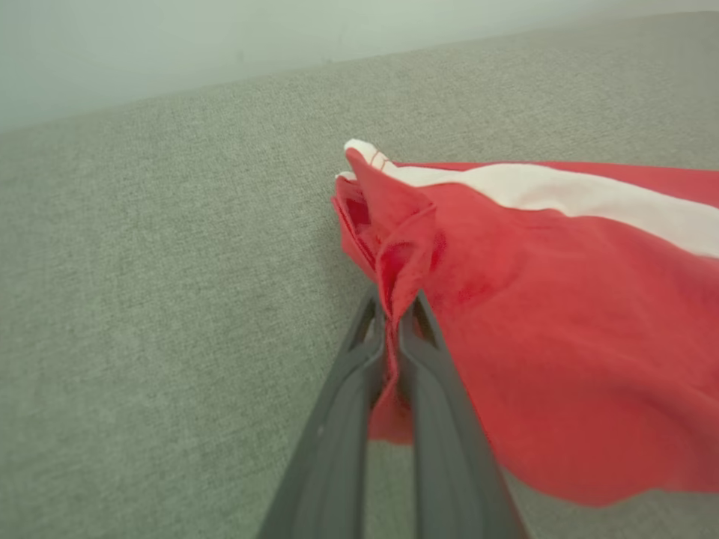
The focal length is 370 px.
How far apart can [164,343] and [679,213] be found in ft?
0.80

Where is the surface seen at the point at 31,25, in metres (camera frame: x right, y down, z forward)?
(-0.244, -0.182, 0.275)

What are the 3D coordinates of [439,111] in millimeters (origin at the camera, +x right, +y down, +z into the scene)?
(51, -101, 230)

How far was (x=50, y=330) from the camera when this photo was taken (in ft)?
0.47

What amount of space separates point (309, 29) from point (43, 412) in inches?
14.81

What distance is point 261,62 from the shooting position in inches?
14.52

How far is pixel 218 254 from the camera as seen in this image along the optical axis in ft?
0.54

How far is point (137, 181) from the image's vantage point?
186 millimetres

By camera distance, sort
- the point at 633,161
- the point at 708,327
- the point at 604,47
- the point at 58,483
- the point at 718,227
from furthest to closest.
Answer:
the point at 604,47 → the point at 633,161 → the point at 718,227 → the point at 708,327 → the point at 58,483

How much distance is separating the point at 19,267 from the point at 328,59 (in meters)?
0.34

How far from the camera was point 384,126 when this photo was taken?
0.22 meters

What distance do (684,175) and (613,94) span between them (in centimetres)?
9.6

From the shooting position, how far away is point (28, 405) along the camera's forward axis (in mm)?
127

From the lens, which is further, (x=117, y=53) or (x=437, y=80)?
(x=117, y=53)

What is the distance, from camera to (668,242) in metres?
0.16

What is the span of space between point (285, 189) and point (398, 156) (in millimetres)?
65

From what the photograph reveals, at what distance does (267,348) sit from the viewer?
142mm

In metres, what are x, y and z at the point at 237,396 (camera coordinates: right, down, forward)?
(-0.044, 0.046, 0.132)

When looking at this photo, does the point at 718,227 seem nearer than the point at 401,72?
Yes

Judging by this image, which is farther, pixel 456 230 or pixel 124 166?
pixel 124 166

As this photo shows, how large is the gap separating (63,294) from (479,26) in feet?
1.62

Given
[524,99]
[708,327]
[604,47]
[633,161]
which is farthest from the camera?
[604,47]

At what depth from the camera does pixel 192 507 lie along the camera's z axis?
0.374 ft
